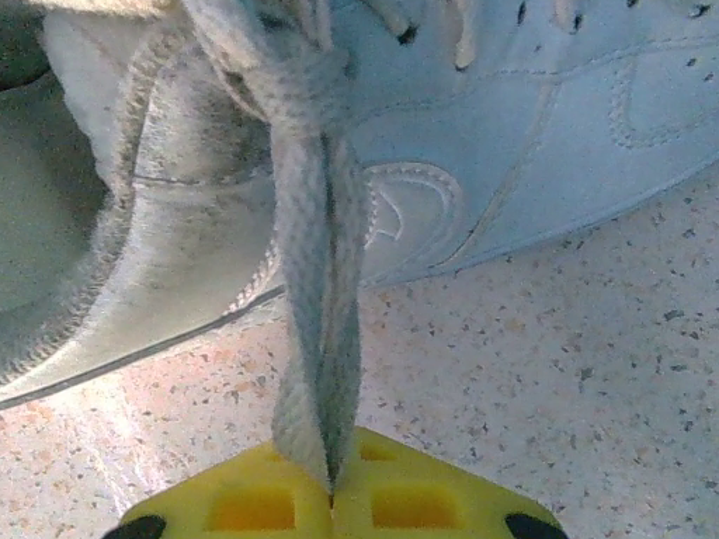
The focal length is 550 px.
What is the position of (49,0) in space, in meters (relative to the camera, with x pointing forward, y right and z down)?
(0.062, -0.037, -0.032)

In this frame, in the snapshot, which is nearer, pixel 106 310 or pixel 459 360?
pixel 106 310

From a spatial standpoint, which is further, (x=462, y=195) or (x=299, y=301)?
(x=462, y=195)

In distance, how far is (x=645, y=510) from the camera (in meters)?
0.175

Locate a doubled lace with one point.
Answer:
[320,274]

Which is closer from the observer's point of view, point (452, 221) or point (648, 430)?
point (452, 221)

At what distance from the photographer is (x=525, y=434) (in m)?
0.173

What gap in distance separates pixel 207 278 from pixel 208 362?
0.093 meters

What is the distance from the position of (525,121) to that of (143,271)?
75mm

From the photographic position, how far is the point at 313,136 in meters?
0.061

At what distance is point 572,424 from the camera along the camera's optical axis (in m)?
0.173

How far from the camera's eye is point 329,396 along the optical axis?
7.2 centimetres

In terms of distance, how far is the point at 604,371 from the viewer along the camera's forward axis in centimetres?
17.3

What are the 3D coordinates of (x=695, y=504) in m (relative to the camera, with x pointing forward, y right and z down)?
(0.176, 0.102, 0.072)

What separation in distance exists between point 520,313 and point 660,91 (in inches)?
2.98

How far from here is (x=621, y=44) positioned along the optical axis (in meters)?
0.106

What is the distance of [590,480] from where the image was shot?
17.4 cm
